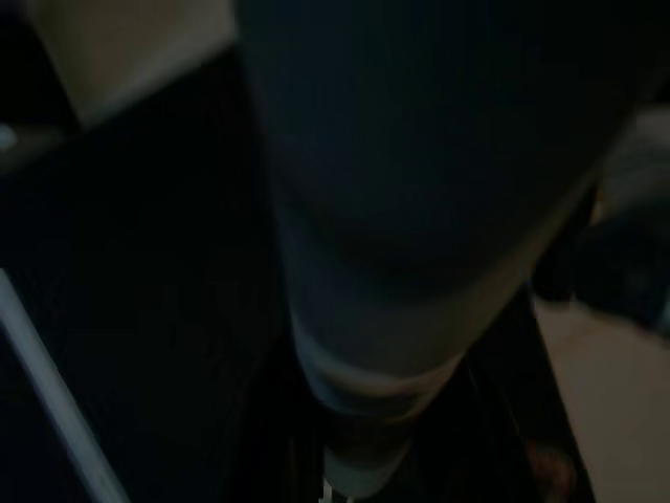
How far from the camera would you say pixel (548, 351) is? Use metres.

0.557 metres

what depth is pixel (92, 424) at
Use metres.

0.801 metres

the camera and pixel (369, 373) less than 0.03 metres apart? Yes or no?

no

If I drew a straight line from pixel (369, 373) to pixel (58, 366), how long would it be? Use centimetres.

92.8 centimetres

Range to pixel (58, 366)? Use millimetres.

793 millimetres

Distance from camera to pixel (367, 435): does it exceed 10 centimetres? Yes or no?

no

